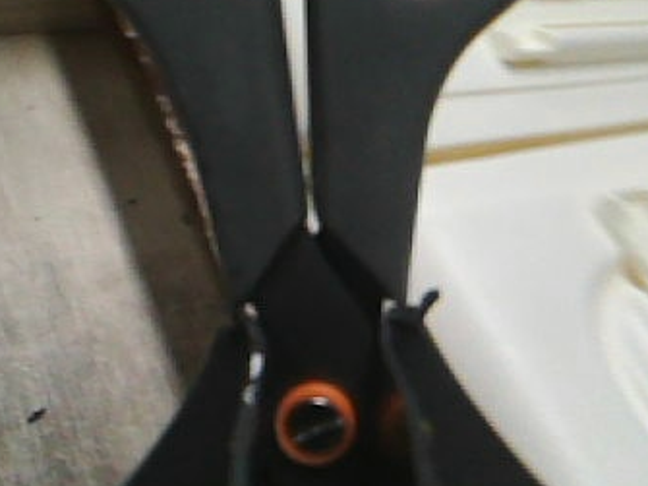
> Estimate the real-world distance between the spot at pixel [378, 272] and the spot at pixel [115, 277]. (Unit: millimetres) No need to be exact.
240
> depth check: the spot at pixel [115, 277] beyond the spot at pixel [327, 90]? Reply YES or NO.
YES
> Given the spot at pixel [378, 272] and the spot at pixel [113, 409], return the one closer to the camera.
spot at pixel [378, 272]
